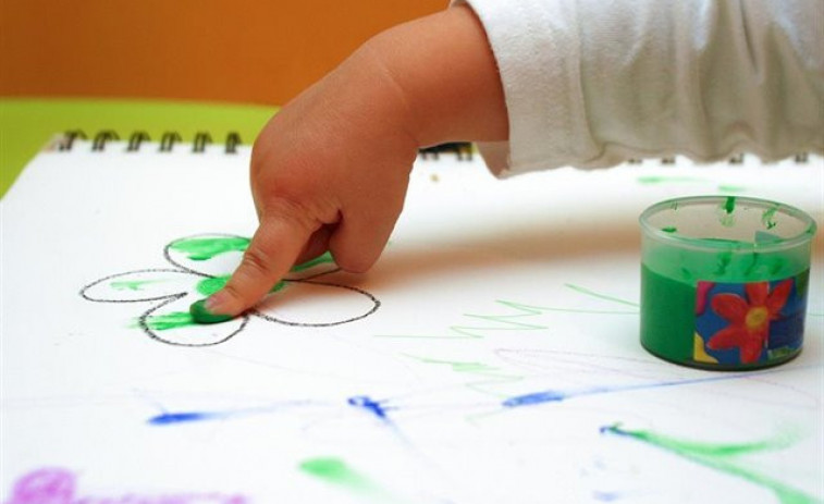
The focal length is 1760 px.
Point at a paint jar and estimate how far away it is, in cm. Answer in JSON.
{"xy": [725, 281], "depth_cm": 50.7}
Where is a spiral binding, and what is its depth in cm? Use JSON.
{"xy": [236, 140], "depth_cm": 77.6}
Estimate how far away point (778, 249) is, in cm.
50.9
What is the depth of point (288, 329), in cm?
54.7
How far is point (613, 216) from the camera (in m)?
0.663
